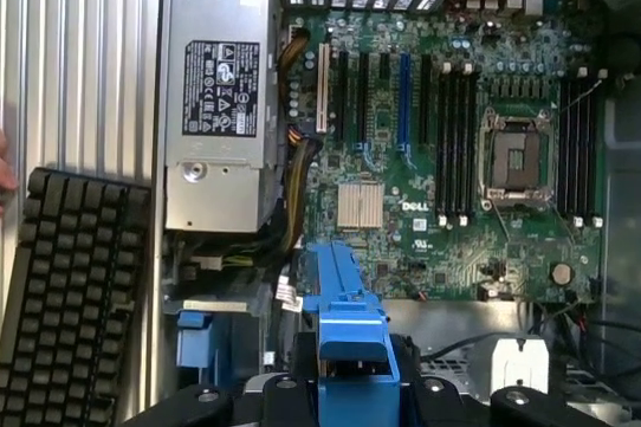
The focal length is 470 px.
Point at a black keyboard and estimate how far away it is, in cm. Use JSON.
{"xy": [82, 238], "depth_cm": 44.6}
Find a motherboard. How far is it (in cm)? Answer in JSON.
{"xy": [458, 170], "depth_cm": 46.5}
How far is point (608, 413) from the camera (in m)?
0.39
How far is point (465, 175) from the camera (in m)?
0.47
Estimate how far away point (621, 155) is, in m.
0.45
